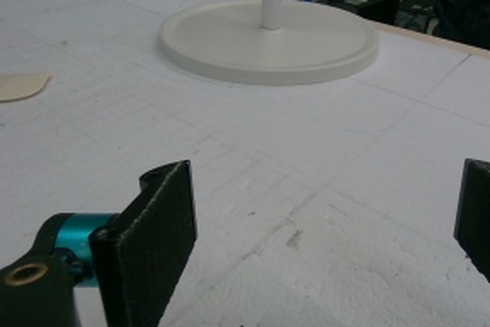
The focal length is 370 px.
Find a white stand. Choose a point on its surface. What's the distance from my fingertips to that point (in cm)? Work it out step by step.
Where the fingertips would meet: at (316, 189), depth ≈ 11.2 cm
White stand: at (291, 43), depth ≈ 32.5 cm
Ahead = object depth - fingertip depth = 32.5 - 11.2 = 21.3 cm
Right of the fingertips ≈ -0.5 cm
Down from the fingertips ≈ -11.6 cm
Straight-line distance = √(ahead² + right² + down²) = √(21.3² + (-0.5)² + (-11.6)²) = 24.3 cm
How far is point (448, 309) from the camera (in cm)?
13.9
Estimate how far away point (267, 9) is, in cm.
34.2
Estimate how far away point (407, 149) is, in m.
0.22
